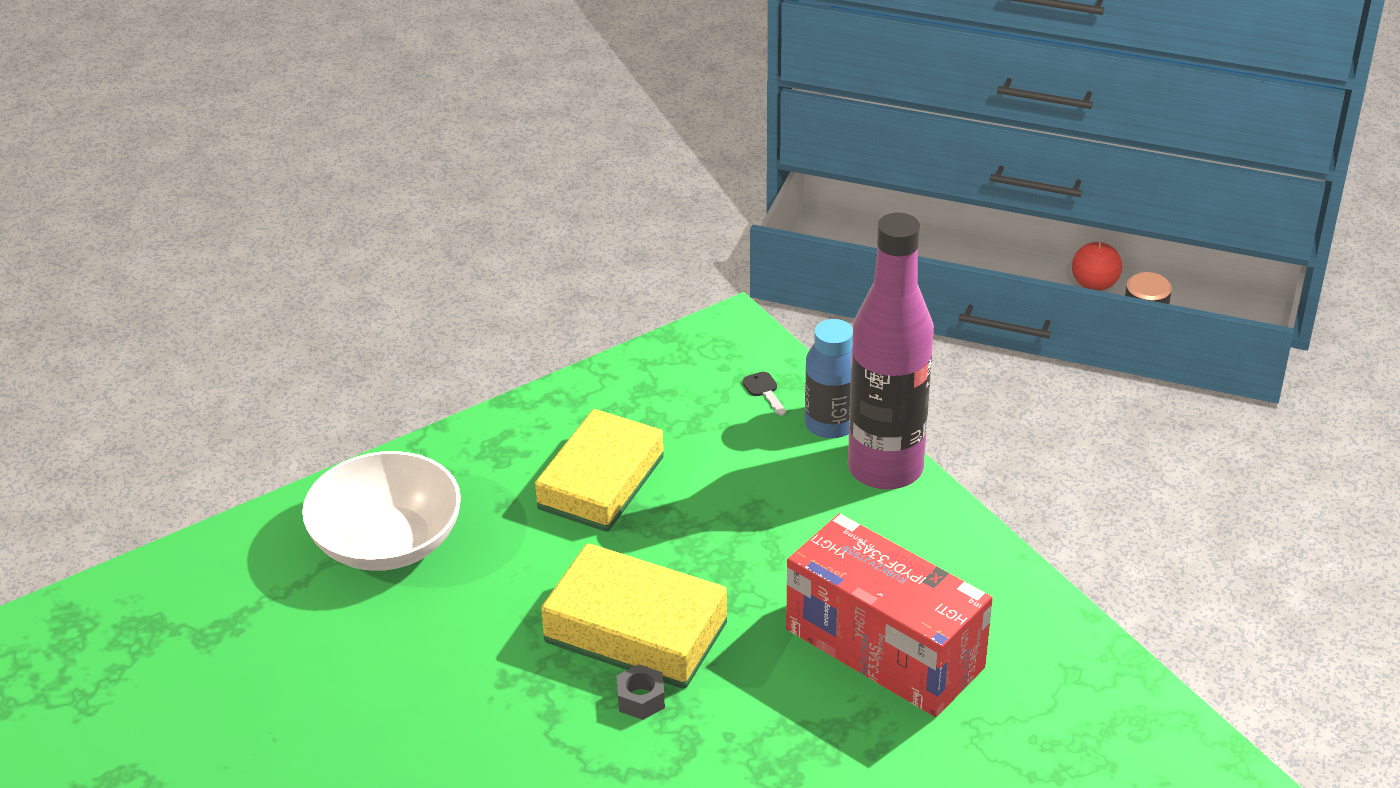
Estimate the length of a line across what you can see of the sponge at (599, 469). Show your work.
True size: about 6.9 cm
Endpoints: (565, 444), (634, 495)
Apparent size = sqrt((634 - 565)^2 + (495 - 444)^2) = 86 px
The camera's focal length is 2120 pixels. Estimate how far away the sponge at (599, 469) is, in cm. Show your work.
Distance = focal length * true size / apparent size = 2120 * 6.9 / 86 = 170.1 cm
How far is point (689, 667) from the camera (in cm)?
148.8
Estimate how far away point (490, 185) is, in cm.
360.9
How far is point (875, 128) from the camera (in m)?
3.236
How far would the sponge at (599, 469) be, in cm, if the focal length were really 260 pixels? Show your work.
Distance = focal length * true size / apparent size = 260 * 6.9 / 86 = 20.9 cm
